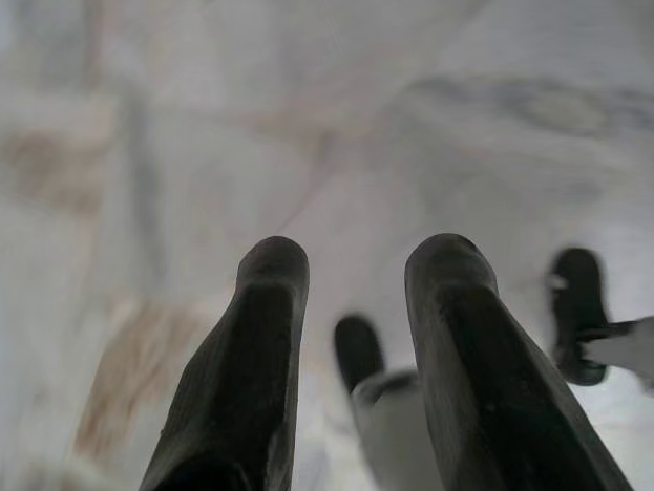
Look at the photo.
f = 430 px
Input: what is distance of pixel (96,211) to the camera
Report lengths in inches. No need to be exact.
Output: 26 in
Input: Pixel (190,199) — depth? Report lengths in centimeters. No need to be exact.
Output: 64 cm
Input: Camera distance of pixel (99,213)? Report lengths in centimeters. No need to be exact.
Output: 65 cm
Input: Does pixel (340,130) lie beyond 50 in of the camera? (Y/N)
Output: N
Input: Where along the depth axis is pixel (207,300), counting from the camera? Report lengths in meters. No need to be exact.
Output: 0.63 m
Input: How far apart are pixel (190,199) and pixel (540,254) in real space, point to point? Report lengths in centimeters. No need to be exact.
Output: 51 cm
